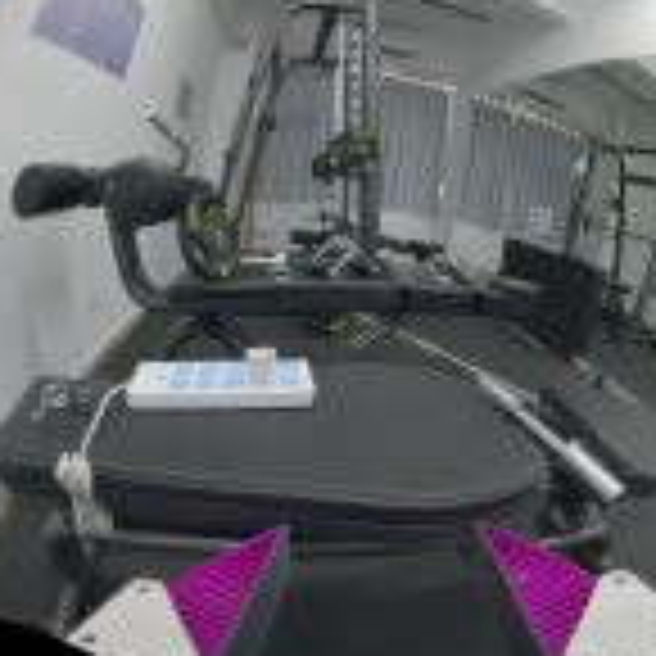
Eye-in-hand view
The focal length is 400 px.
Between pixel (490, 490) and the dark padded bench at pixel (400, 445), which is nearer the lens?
Should be pixel (490, 490).
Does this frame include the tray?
no
